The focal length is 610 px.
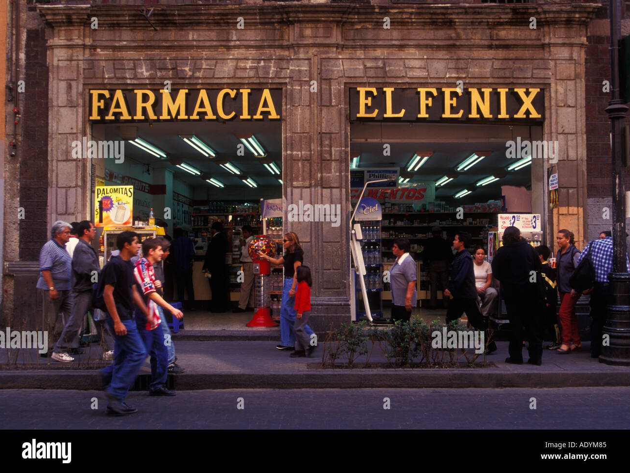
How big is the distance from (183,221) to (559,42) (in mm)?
11993

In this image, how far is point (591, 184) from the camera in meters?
11.6

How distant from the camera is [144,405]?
6970 mm

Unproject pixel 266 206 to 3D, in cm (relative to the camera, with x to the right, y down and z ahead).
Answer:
(-98, -62, 1234)

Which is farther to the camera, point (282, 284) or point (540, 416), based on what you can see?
point (282, 284)

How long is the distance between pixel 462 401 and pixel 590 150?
22.1 ft

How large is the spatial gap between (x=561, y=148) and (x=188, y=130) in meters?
7.63

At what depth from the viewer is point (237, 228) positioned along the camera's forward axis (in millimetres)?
16607

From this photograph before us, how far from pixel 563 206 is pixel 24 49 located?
35.3ft

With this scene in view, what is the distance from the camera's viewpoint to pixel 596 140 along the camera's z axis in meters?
11.6

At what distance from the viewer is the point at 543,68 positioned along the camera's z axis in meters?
11.7

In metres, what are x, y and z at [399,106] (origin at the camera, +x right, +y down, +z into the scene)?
(1.64, -2.52, 11.73)

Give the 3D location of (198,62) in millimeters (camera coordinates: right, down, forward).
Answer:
(-2244, -3347, 11685)

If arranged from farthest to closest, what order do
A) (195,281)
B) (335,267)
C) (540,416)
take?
(195,281) > (335,267) > (540,416)

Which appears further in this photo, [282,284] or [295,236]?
[282,284]

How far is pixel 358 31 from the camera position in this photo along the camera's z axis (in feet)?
38.3

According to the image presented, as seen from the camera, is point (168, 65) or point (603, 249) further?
point (168, 65)

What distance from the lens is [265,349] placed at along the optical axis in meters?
10.4

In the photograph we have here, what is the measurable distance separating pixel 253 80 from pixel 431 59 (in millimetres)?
3464

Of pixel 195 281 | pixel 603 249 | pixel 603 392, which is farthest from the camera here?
pixel 195 281

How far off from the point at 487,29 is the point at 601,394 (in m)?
7.31

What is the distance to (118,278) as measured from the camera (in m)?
6.66

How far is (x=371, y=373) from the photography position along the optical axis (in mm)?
8032
